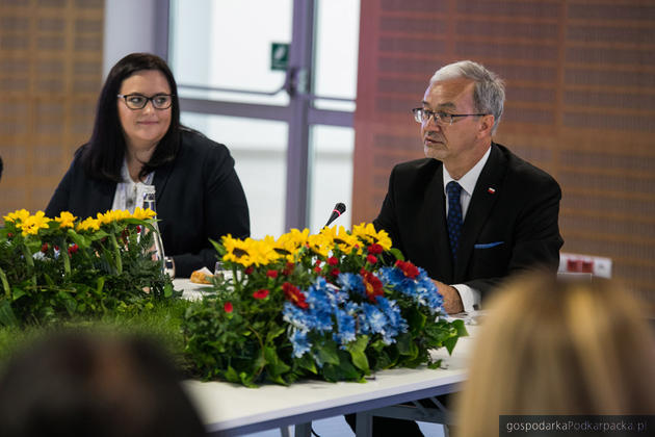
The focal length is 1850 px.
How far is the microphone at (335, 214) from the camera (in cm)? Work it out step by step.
Edges: (341, 202), (328, 226)
True size across the line of sight ~ 7.7 cm
Size in the image = sqrt((341 - 328)**2 + (226 - 202)**2) = 27 px
Depth = focal length * true size / size in the image = 1850 * 7.7 / 27 = 527.6 cm
